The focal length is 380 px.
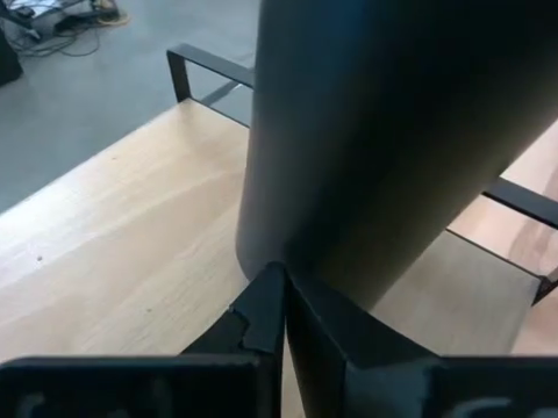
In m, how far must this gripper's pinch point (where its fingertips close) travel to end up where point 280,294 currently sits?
0.03

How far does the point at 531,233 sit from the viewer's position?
0.35 meters

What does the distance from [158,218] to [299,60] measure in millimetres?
112

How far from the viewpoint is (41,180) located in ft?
5.12

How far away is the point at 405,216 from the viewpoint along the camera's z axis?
0.09 meters

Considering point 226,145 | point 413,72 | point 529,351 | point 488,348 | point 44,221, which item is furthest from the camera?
point 529,351

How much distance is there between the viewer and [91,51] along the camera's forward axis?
227.6 centimetres

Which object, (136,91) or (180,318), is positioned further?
(136,91)

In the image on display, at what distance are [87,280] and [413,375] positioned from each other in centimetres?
13.4

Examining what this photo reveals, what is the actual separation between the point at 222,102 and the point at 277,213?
193.5cm

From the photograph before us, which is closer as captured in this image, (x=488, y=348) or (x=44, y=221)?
(x=488, y=348)

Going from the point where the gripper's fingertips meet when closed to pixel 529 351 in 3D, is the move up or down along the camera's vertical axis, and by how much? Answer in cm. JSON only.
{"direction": "down", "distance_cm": 8.2}

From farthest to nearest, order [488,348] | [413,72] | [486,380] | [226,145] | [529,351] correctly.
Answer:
[529,351]
[226,145]
[488,348]
[413,72]
[486,380]

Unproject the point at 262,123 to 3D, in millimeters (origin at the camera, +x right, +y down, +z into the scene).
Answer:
(-4, -20, 89)

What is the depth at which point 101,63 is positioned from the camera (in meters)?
2.19

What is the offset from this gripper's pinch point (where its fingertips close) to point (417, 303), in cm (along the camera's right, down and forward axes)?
(4.9, 1.5, 3.2)

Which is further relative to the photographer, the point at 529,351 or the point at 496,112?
the point at 529,351

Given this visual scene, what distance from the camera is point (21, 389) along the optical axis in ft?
0.11

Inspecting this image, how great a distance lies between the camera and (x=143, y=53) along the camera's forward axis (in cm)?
226.1

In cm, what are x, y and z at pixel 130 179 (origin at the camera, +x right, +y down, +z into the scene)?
(-7.1, -1.4, 17.6)

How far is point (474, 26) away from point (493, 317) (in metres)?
0.12

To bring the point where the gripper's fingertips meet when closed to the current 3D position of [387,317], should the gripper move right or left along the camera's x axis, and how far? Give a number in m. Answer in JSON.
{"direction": "right", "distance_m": 0.037}

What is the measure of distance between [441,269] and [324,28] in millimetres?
118

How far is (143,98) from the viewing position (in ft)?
6.45

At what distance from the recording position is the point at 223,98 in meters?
1.95

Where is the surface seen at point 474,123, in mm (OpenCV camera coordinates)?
(33, -15, 67)
